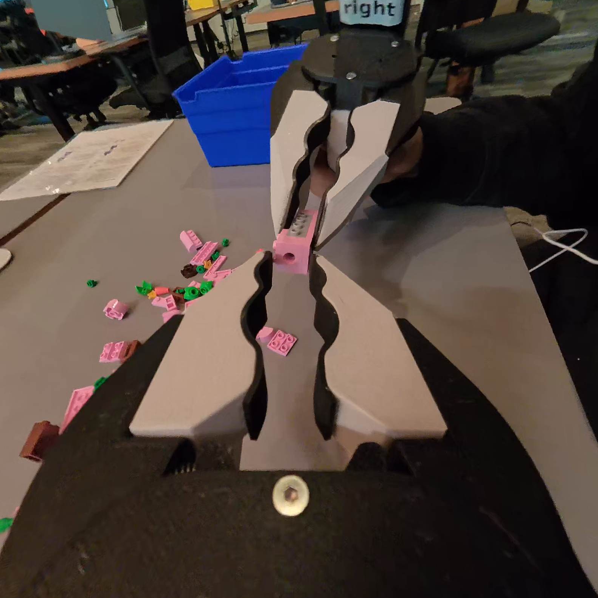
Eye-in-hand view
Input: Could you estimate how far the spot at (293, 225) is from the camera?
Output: 15.4 centimetres
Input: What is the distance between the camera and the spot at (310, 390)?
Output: 20.5 centimetres
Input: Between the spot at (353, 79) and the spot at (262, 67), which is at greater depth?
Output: the spot at (262, 67)
